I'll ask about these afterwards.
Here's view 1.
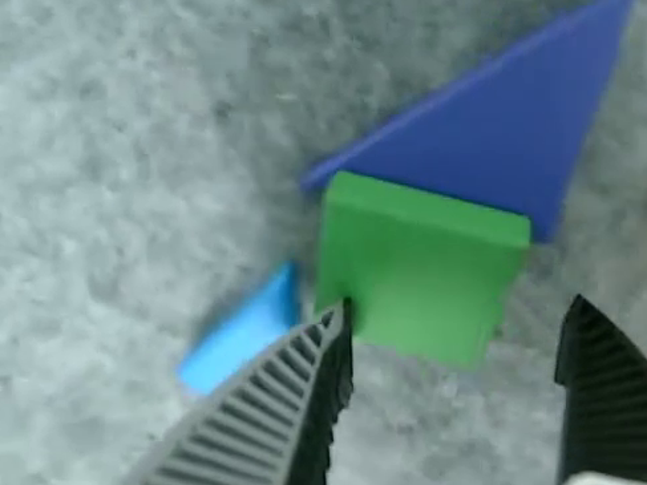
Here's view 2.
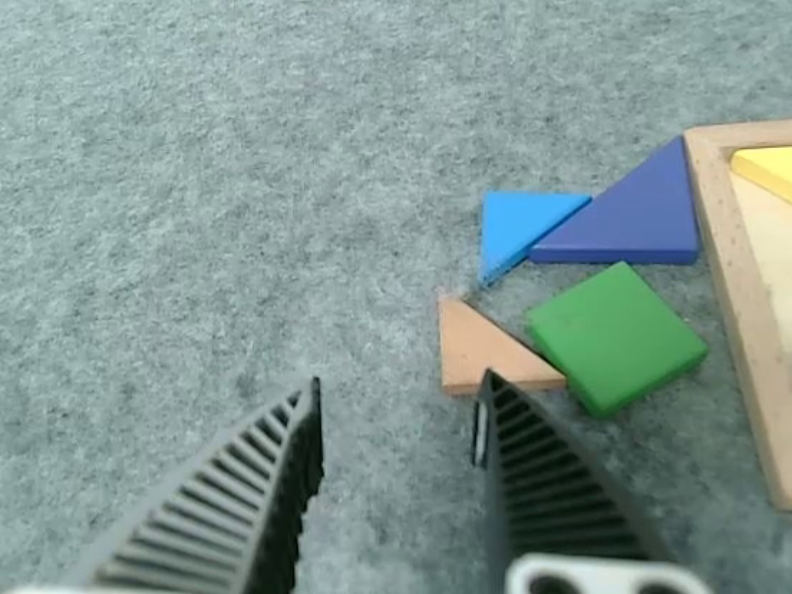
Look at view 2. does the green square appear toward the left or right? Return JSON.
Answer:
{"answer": "right"}
